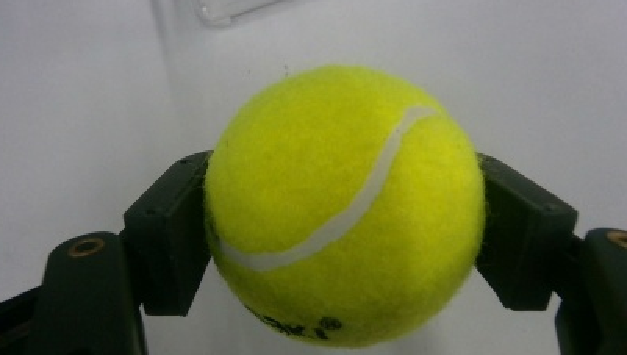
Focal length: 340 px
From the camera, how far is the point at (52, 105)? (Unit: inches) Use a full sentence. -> The range from the camera to the point at (52, 105) is 7 inches.
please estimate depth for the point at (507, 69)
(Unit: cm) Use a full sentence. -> The distance between the lens and the point at (507, 69) is 16 centimetres.
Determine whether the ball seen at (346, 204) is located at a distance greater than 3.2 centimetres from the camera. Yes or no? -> yes
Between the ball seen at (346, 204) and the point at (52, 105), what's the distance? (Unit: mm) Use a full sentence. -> In the real scene, the ball seen at (346, 204) and the point at (52, 105) are separated by 185 millimetres, point to point.
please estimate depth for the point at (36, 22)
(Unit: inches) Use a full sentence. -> The z-distance from the camera to the point at (36, 22) is 7 inches.
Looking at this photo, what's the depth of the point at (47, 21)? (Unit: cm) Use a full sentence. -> The estimated depth of the point at (47, 21) from the camera is 18 centimetres.
